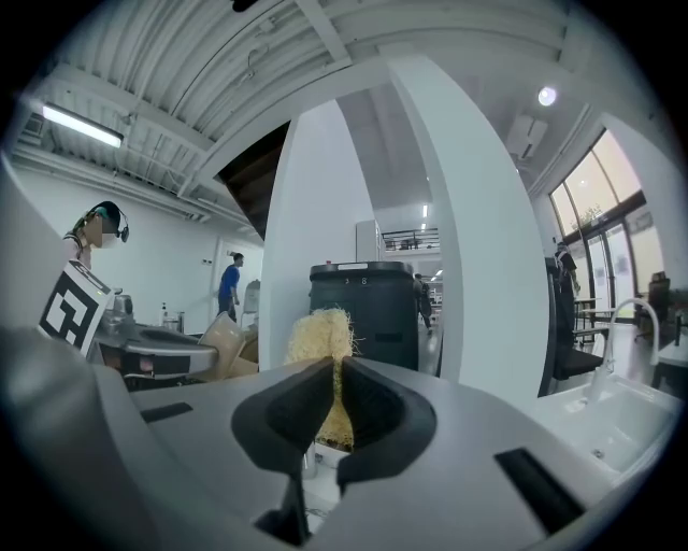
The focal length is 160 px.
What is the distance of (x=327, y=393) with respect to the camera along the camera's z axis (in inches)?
3.78

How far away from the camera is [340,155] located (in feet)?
5.522

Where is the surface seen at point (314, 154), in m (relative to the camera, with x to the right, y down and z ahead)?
(-0.218, -1.049, 1.169)

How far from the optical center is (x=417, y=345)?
0.651 meters

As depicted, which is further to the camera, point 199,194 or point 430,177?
point 199,194

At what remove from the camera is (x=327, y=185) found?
135.8cm

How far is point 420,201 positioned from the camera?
4.387m

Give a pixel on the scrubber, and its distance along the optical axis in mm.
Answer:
(319,338), 113 mm

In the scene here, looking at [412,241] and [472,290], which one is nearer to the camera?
[472,290]

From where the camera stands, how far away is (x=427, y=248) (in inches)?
185.84

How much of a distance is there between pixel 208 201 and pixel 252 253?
1651 mm

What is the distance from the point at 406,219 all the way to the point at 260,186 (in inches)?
183.37

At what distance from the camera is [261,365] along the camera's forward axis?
756 millimetres

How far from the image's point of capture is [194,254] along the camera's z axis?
2.381m

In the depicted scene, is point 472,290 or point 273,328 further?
point 273,328

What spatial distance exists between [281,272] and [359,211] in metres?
1.734

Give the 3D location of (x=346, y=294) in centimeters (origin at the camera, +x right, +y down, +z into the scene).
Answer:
(2.9, 7.1, 71.4)

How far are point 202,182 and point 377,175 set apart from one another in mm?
3912
